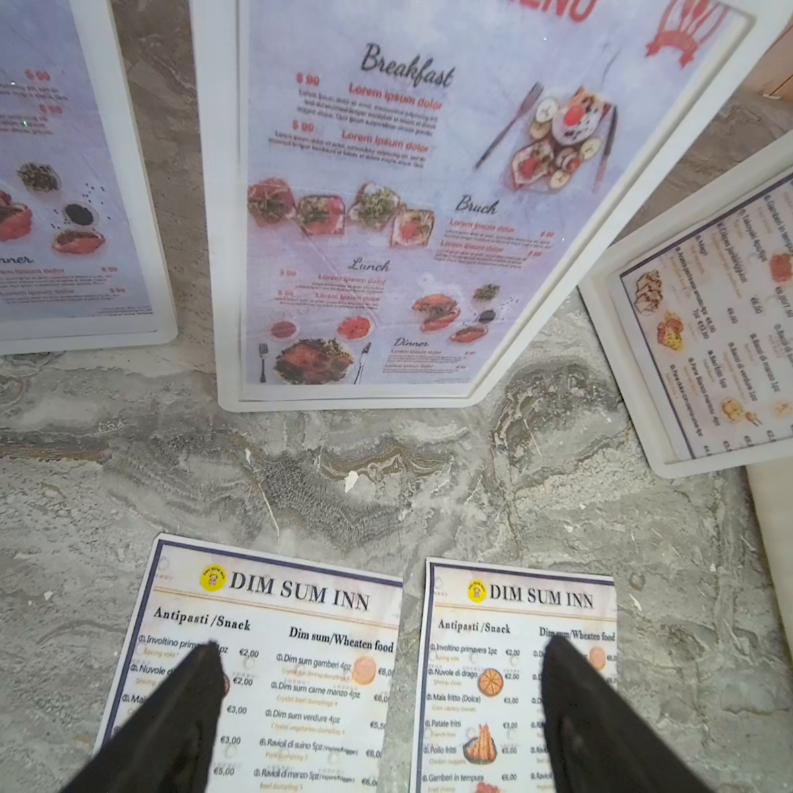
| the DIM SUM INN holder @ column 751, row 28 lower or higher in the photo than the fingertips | higher |
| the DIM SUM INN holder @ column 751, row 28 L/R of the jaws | right |
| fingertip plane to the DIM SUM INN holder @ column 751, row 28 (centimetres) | 10.0 |
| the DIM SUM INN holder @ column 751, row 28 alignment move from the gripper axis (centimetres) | 10.9 to the right, 12.2 up |
